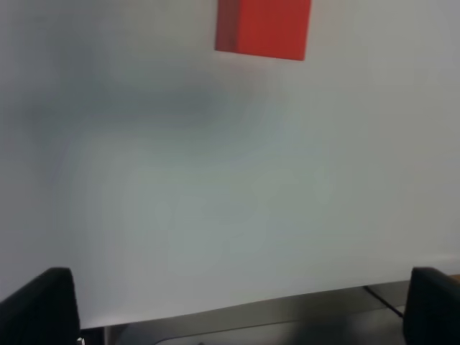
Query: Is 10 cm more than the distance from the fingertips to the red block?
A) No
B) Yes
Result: A) No
